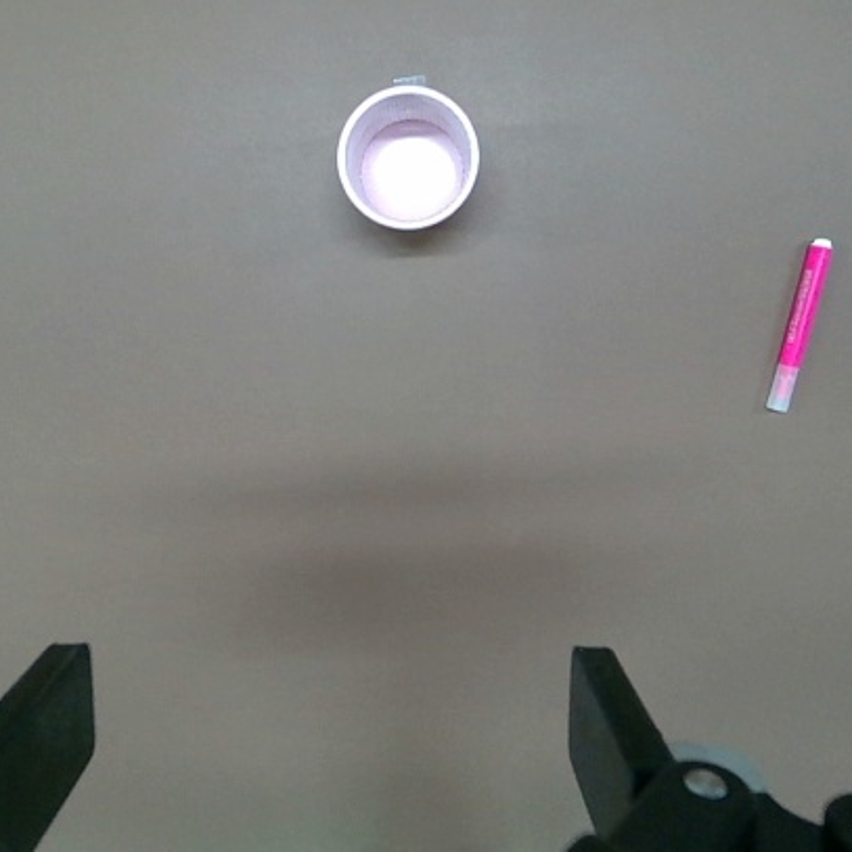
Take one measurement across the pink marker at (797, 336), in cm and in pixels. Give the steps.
Physical size ≈ 13.1 cm
Opposite edges: (778, 411), (823, 239)
Apparent size = √((823 − 778)² + (411 − 239)²) = 178 px
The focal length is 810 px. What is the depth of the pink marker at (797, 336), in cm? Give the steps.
Distance = focal length × physical size ÷ apparent size = 810 × 13.1 ÷ 178 = 59.6 cm
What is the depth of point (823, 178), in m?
0.591
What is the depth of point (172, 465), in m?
0.644
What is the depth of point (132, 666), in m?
0.670
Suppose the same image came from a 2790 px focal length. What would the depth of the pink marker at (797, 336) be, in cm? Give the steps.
Distance = focal length × physical size ÷ apparent size = 2790 × 13.1 ÷ 178 = 205.3 cm
